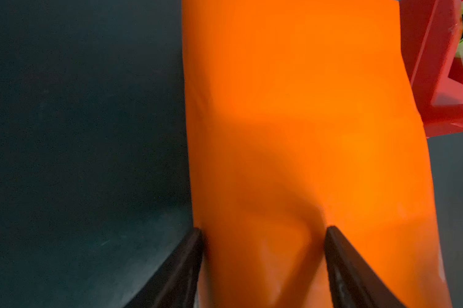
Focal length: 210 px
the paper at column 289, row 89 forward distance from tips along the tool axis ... 32 millimetres
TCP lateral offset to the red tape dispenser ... right by 177 millimetres
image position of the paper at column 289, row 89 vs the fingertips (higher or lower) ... higher
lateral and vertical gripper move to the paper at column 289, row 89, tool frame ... right by 14 millimetres, then up by 58 millimetres
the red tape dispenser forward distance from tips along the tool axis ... 144 millimetres
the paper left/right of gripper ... right
